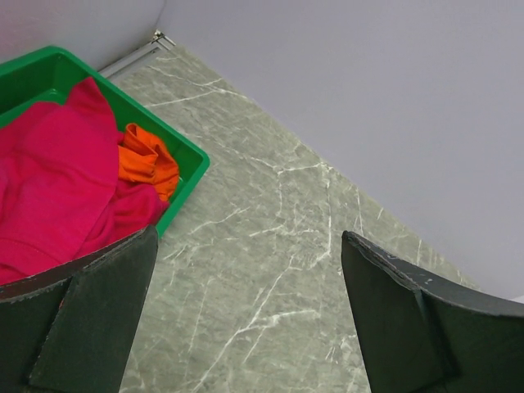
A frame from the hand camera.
What does the cloth @ (146,161) measure across?
(a) 43mm (b) 89mm
b
Where along the depth axis is the green crate, counting from the camera?
(a) 399mm (b) 704mm
a
What's the depth to the cloth @ (146,161)?
(a) 415mm (b) 728mm
a
